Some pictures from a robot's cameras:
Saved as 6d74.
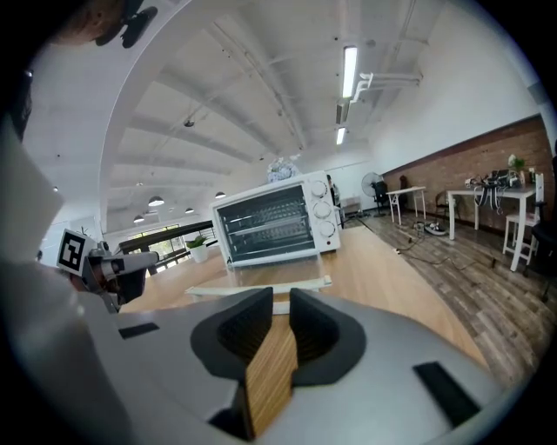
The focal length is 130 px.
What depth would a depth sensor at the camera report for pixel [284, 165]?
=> 438 millimeters
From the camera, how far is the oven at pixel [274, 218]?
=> 454 millimeters
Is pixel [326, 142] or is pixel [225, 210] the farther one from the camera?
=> pixel [326, 142]
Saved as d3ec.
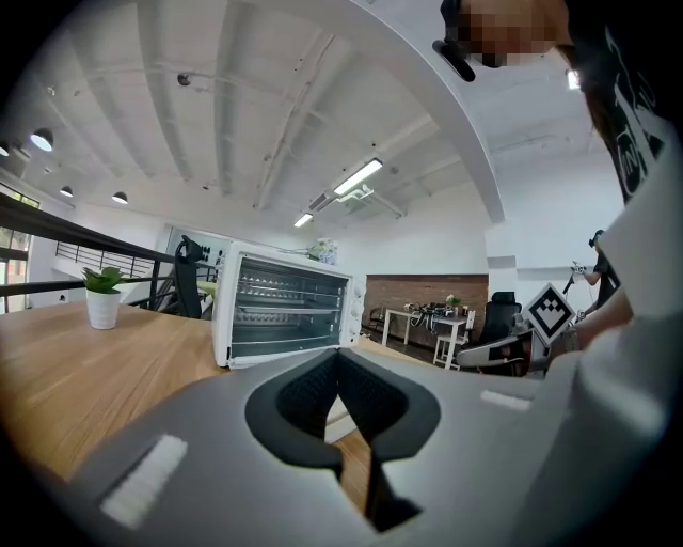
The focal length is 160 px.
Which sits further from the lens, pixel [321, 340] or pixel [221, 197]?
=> pixel [221, 197]
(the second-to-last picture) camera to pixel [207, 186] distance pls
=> 6417 millimeters
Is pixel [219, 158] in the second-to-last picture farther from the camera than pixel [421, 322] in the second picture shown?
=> yes
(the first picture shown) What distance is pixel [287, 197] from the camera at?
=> 429 millimeters
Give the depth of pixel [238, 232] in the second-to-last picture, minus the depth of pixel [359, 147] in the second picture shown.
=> -2004 millimeters
